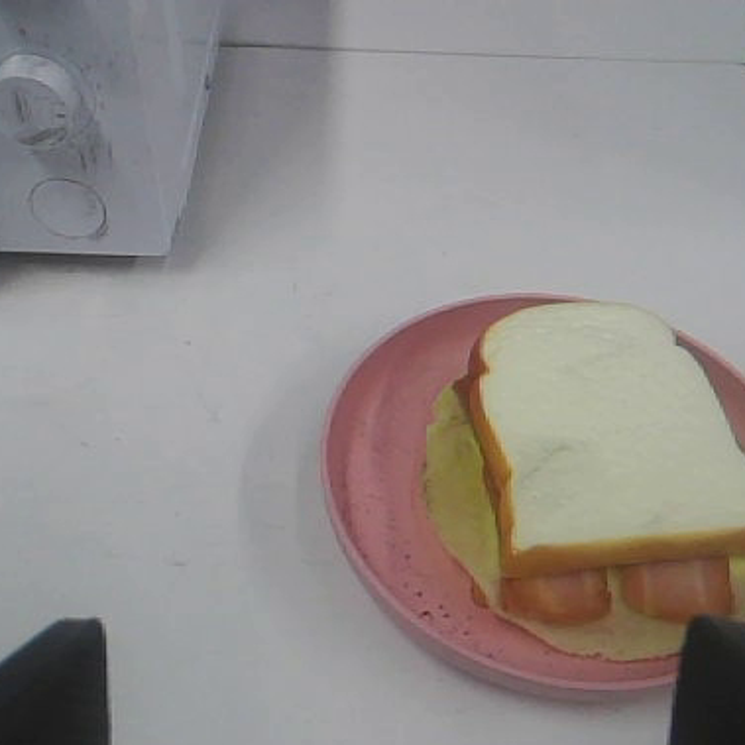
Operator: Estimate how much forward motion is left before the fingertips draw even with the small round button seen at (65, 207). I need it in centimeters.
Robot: 39.9 centimeters.
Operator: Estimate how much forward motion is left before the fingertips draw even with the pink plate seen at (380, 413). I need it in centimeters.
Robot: 32.7 centimeters.
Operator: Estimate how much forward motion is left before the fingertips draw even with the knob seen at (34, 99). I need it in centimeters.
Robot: 35.2 centimeters.
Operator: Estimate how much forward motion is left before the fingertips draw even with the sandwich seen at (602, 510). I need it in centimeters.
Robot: 23.9 centimeters.
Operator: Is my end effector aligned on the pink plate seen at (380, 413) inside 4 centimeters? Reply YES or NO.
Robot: NO.
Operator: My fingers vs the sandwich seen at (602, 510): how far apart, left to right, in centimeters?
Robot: 8.4 centimeters right.
